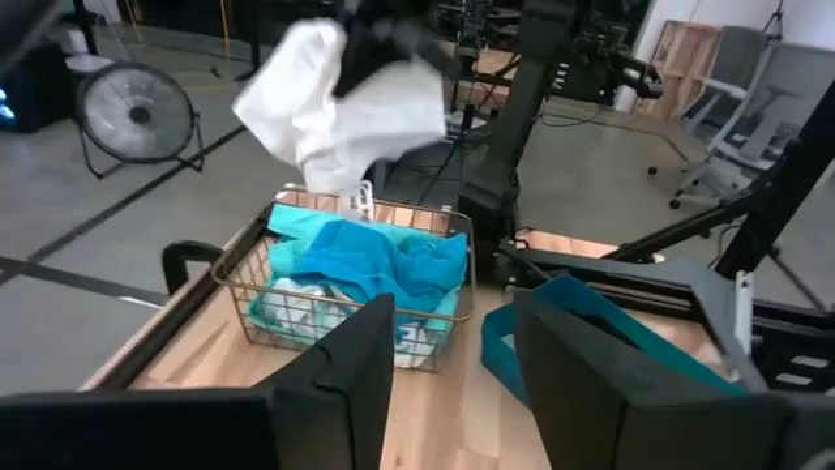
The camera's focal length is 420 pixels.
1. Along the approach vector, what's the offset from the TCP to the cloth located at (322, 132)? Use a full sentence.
The gripper's remaining advance to be level with the cloth located at (322, 132) is 29.3 cm.
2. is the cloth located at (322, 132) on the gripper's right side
no
